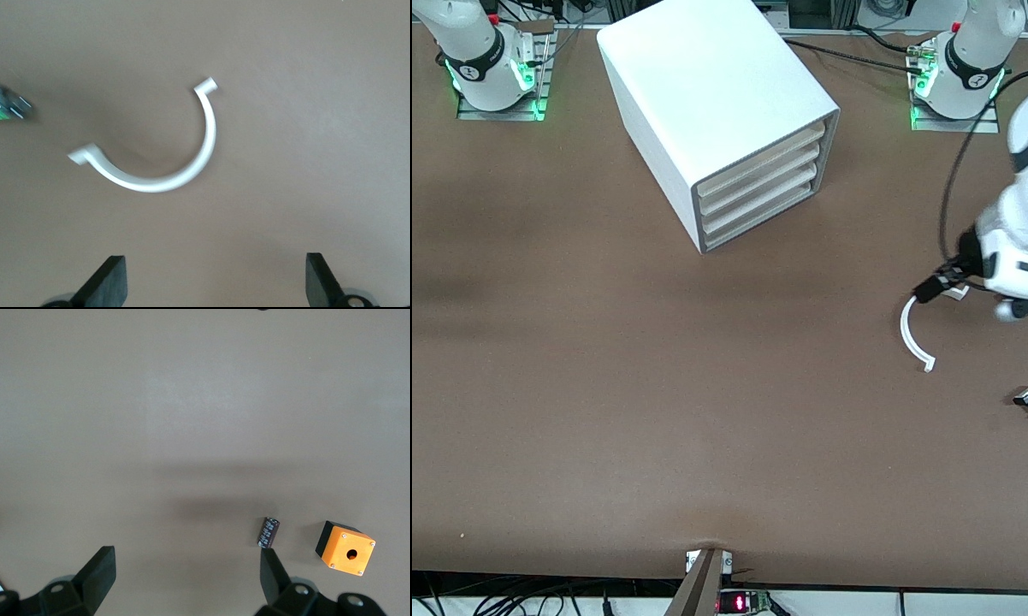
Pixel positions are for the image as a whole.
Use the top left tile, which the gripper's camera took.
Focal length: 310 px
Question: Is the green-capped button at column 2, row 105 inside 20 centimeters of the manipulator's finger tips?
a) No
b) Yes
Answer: a)

